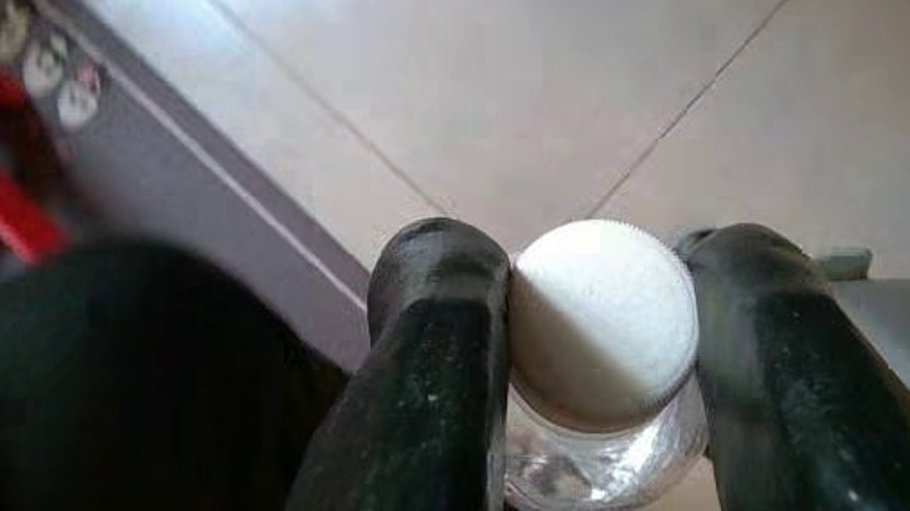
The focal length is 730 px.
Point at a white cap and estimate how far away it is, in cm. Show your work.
Position in the image: (605, 324)
Opposite edges: (603, 220), (603, 430)
Span in pixels = 430 - 220 = 210 px
Physical span ≈ 2.7 cm
Distance from the camera = focal length · physical span / span in pixels = 730 · 2.7 / 210 = 9.4 cm
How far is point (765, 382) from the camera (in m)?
0.067
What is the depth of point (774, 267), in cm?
8.0
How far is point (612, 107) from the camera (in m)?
0.620
